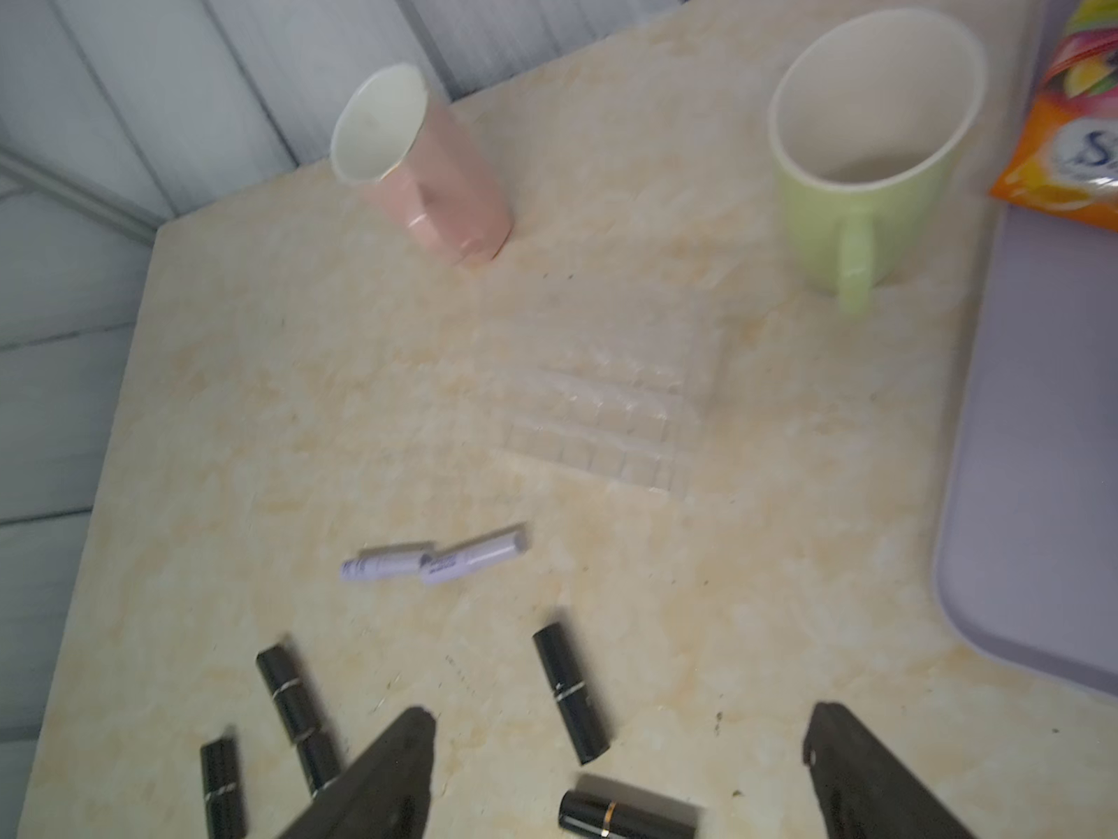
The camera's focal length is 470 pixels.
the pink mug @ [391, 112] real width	8 centimeters.
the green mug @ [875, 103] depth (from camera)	23 centimeters.
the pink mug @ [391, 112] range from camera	33 centimeters.
